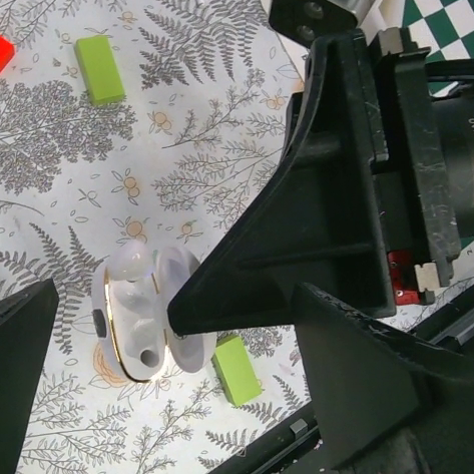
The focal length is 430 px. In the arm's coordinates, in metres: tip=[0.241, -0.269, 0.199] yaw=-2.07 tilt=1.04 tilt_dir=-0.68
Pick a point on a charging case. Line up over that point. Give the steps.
Charging case: at (137, 314)
Going straight down, the gripper lands at: (152, 293)
Offset right in the image: about -0.006 m
Offset up in the image: about -0.009 m
Image right, in the arm's axes = (cos(yaw), sin(yaw)) = (cos(-2.07), sin(-2.07)) = (-0.479, -0.878)
Image up, in the arm's axes = (-sin(yaw), cos(yaw)) = (0.878, -0.479)
Move = offset right * image right + offset up * image up = -0.006 * (-0.479, -0.878) + (-0.009) * (0.878, -0.479) = (-0.005, 0.010) m
Goal = tip + move = (0.241, -0.269) + (-0.005, 0.010) = (0.236, -0.259) m
Length of the move = sqrt((-0.005)^2 + 0.010^2) = 0.011 m
Lined up to begin with (within 0.02 m)? 0.011 < 0.02, so yes
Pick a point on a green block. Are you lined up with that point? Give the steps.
Green block: at (98, 68)
Going straight down, the gripper lands at: (152, 293)
Offset right in the image: about -0.010 m
Offset up in the image: about 0.175 m
Image right, in the arm's axes = (cos(yaw), sin(yaw)) = (cos(-2.07), sin(-2.07)) = (-0.479, -0.878)
Image up, in the arm's axes = (-sin(yaw), cos(yaw)) = (0.878, -0.479)
Move = offset right * image right + offset up * image up = -0.010 * (-0.479, -0.878) + 0.175 * (0.878, -0.479) = (0.158, -0.075) m
Goal = tip + move = (0.241, -0.269) + (0.158, -0.075) = (0.399, -0.344) m
Length of the move = sqrt(0.158^2 + (-0.075)^2) = 0.175 m
Lined up (within 0.02 m)? 0.175 >= 0.02, so no
